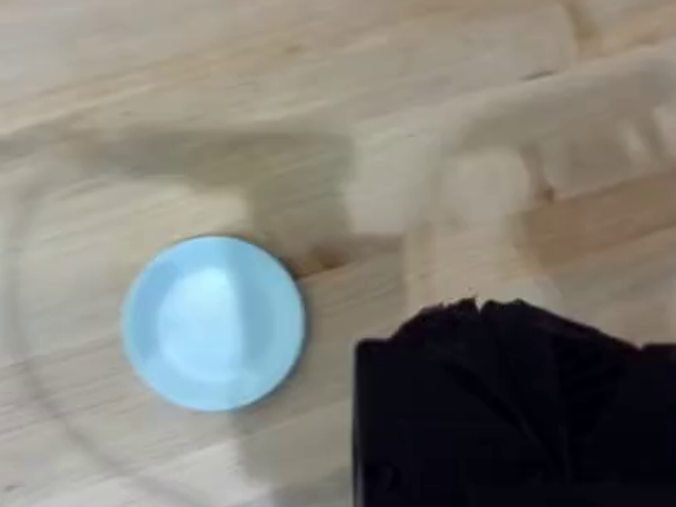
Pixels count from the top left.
Give an estimate of the distance between pixel (670, 64) and the pale blue plate at (213, 322).
~385 millimetres
How far from the camera would you say the pale blue plate at (213, 322) is?
~402 millimetres
How much farther than pixel (549, 460) is pixel (25, 34) from the camera?
~246 millimetres
Need depth of pixel (670, 64) from the camera.
~461 millimetres
Quick one: depth of pixel (385, 7)?
~416 millimetres
What's the distance from my viewpoint to pixel (504, 280)?
~444 millimetres
Report the depth value at pixel (327, 46).
~409 millimetres
From where this photo was taken, how far away is pixel (666, 270)?
~470 millimetres
